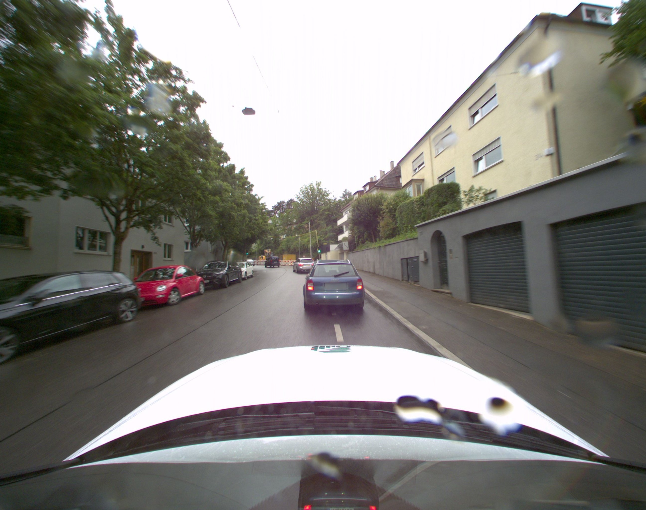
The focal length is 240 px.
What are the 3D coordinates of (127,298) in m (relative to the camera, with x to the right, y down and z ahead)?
(-5.44, 1.22, 6.58)

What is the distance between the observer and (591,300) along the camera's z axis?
3938 mm

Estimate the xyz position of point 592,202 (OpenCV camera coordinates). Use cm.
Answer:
(413, -78, 377)

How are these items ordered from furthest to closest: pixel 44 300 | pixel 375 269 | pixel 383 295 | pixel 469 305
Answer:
pixel 375 269 > pixel 383 295 > pixel 469 305 > pixel 44 300

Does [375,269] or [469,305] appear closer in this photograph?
[469,305]

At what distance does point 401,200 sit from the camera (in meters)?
17.6

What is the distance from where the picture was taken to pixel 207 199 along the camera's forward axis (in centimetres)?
1402

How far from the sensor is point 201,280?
11443mm

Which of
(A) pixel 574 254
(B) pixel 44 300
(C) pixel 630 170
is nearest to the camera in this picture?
(C) pixel 630 170

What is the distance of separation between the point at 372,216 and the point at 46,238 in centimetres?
1951

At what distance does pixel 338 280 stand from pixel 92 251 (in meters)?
14.7

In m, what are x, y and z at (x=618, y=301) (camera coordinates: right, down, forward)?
(4.29, 0.70, 3.56)

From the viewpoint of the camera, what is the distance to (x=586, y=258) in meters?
3.99

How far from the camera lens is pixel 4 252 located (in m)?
9.17

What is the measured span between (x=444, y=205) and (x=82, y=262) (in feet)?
58.1

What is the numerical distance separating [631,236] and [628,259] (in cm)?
33

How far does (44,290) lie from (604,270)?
11034mm

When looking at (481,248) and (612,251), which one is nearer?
(612,251)

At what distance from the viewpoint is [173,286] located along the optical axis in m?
8.85

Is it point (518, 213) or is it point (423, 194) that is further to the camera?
point (423, 194)

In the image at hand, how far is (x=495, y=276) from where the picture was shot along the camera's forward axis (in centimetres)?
622

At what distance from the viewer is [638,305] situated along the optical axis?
3344 mm

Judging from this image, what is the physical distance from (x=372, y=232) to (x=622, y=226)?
1893 centimetres
